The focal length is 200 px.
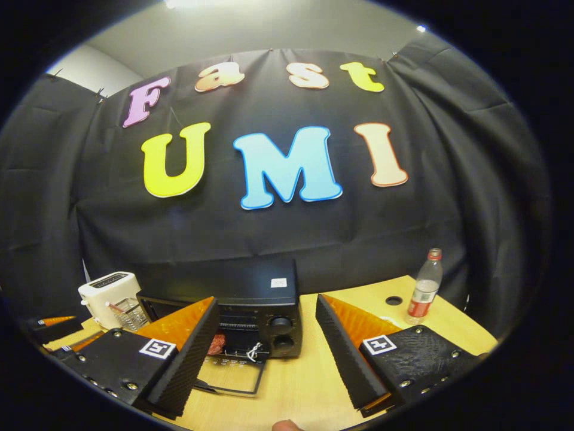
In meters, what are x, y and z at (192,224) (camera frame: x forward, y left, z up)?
(0.594, 0.318, -0.032)

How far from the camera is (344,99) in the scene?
67.4 centimetres

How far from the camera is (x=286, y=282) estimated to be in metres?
0.324

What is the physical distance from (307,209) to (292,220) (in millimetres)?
64

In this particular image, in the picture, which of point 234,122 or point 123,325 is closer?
point 123,325

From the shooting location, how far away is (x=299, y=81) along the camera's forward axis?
0.672 m

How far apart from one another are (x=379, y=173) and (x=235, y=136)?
0.550 metres

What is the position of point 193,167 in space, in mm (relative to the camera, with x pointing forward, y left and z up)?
(598, 322, 195)

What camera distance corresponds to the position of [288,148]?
635 millimetres

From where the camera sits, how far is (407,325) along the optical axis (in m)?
0.313

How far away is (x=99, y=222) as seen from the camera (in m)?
0.547

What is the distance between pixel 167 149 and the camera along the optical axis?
0.605 m

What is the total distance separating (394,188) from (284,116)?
1.692 feet

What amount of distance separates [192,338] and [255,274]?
306 millimetres

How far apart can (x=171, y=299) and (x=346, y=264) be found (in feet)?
1.746

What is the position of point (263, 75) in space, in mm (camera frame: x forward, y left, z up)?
(664, 79, 739)

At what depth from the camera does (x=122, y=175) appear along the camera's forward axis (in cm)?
57.4

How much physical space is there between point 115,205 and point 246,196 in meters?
0.577

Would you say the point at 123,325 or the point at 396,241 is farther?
the point at 396,241

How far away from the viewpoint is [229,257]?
0.595 metres
